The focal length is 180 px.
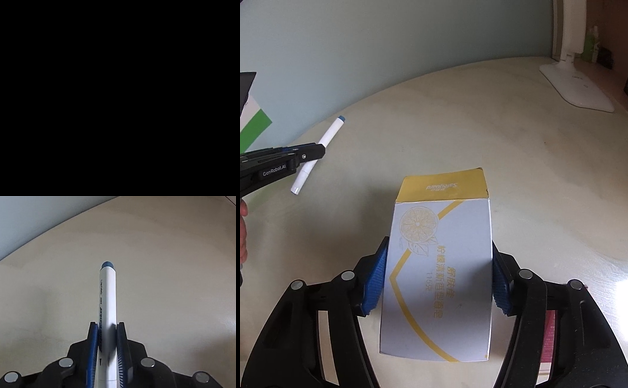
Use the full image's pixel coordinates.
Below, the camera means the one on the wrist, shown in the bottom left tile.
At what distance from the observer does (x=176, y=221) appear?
0.223 meters

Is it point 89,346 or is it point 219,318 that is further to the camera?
point 219,318

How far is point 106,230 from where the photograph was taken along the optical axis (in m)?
0.204

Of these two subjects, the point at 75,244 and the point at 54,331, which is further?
the point at 75,244

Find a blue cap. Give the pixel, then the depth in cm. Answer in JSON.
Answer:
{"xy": [107, 264], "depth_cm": 13.4}

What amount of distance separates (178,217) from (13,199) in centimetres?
22.1

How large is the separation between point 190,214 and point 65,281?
206 millimetres

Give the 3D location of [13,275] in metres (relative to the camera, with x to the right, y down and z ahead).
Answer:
(-0.113, -0.018, 0.167)

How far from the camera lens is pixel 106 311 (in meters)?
0.118

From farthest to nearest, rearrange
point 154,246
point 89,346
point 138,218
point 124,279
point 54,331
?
point 138,218
point 154,246
point 124,279
point 54,331
point 89,346

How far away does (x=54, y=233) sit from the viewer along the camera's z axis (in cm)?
19.9

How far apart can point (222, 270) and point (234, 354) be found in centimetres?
10.0

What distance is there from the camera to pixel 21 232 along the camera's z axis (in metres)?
0.201

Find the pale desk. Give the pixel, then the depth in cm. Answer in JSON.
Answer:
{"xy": [192, 269], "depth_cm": 18.5}

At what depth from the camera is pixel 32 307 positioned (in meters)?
0.152

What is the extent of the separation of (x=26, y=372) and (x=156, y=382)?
0.376 feet

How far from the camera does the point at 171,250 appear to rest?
0.641 ft

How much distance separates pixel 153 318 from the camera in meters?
0.155

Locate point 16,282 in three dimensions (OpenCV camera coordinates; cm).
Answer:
(-10.6, -1.0, 16.4)
